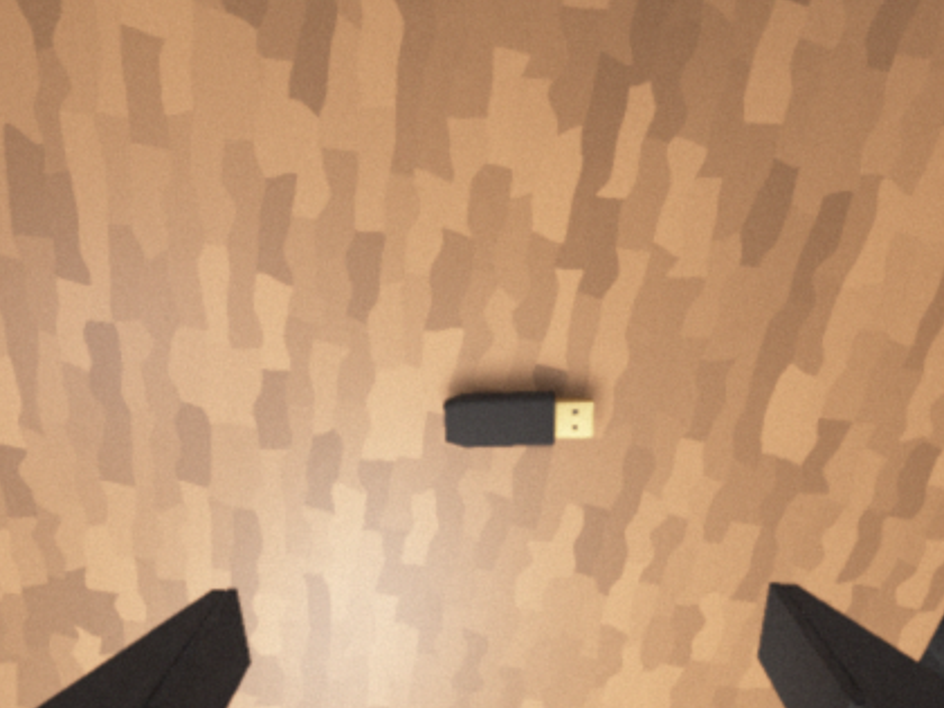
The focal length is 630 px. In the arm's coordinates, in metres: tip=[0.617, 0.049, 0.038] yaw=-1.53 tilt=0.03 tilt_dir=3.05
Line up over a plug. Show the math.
Plug: at (515, 419)
Spot straight below the gripper: (502, 406)
Offset right in the image ≈ 0.004 m
Offset up in the image ≈ -0.004 m
Image right, in the arm's axes = (cos(yaw), sin(yaw)) = (cos(-1.53), sin(-1.53)) = (0.041, -0.999)
Image up, in the arm's axes = (-sin(yaw), cos(yaw)) = (0.999, 0.041)
Move = offset right × image right + offset up × image up = 0.004 × (0.041, -0.999) + (-0.004) × (0.999, 0.041) = (-0.004, -0.004) m
Target = tip + move = (0.617, 0.049) + (-0.004, -0.004) = (0.613, 0.045) m
Distance to move = √((-0.004)² + (-0.004)²) = 0.006 m
Lined up to begin with (within 0.02 m)? 0.006 < 0.02, so yes
